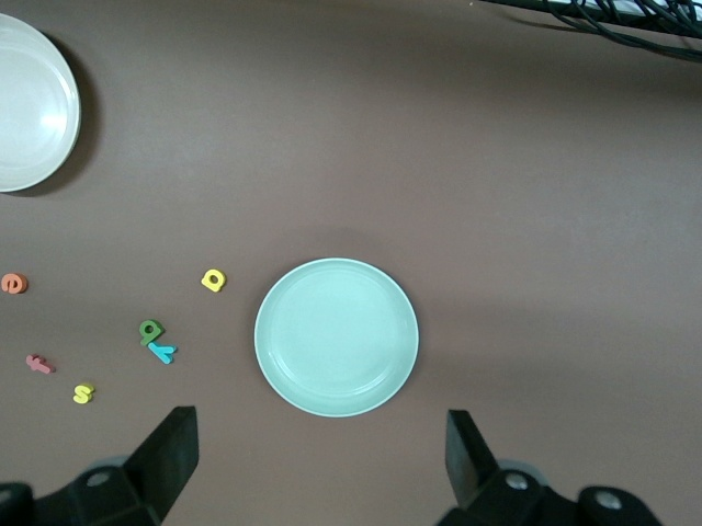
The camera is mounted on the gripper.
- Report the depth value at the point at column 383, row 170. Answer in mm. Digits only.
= 517
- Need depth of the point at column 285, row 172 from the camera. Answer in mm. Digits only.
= 518
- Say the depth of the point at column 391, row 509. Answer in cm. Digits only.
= 57.0
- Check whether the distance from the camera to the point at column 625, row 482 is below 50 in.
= Yes
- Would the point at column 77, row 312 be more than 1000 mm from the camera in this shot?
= No
